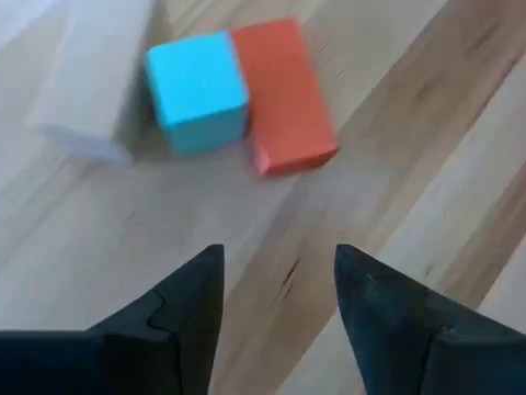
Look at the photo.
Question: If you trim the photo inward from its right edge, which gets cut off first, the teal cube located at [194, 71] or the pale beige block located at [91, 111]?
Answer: the teal cube

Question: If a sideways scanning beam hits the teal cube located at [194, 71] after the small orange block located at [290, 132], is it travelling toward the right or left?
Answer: left

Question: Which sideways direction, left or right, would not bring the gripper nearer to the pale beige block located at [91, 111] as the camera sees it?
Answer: right

